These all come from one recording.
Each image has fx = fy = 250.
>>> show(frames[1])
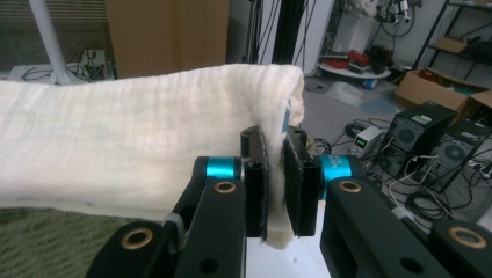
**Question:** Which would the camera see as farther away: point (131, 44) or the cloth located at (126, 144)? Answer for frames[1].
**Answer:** point (131, 44)

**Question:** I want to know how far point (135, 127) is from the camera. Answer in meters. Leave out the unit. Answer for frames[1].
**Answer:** 0.17

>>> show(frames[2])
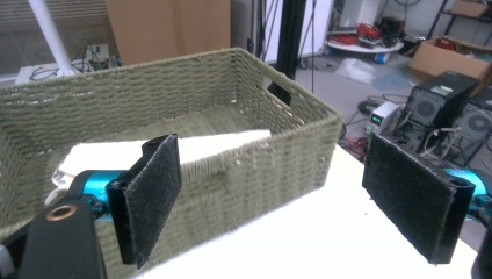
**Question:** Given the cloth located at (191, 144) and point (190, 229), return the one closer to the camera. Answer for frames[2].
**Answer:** point (190, 229)

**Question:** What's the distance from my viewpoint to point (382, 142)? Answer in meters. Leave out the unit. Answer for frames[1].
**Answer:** 1.49

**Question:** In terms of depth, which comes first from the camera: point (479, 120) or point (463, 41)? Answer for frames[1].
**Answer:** point (479, 120)

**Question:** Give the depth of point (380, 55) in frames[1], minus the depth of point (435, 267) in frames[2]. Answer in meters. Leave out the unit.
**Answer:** 2.54

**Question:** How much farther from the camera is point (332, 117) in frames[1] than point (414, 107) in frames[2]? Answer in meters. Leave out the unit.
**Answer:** 0.71

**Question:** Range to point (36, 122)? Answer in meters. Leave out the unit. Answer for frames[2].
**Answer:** 0.37

